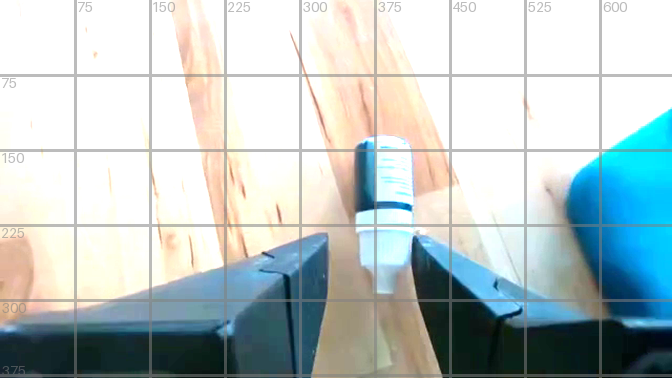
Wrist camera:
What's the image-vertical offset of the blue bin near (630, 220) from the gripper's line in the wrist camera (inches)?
up: 0.5 inches
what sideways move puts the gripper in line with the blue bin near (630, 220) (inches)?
right: 2.9 inches
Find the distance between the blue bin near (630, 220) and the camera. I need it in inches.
3.9 inches
